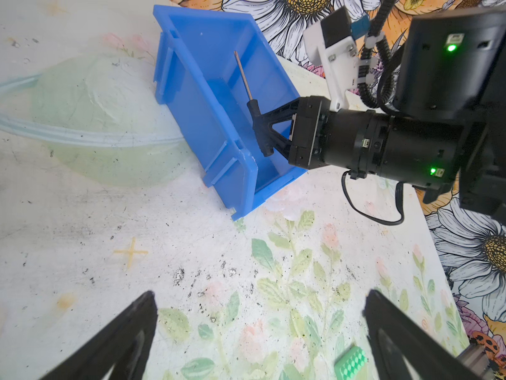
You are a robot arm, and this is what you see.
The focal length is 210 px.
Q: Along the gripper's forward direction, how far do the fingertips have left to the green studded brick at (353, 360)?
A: 11.6cm
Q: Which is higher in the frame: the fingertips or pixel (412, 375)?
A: the fingertips
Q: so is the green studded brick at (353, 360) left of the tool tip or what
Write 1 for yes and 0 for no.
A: 0
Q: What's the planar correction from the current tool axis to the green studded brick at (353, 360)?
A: right 14.2cm, down 28.8cm
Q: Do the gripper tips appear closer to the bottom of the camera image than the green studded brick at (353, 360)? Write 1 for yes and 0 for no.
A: 0
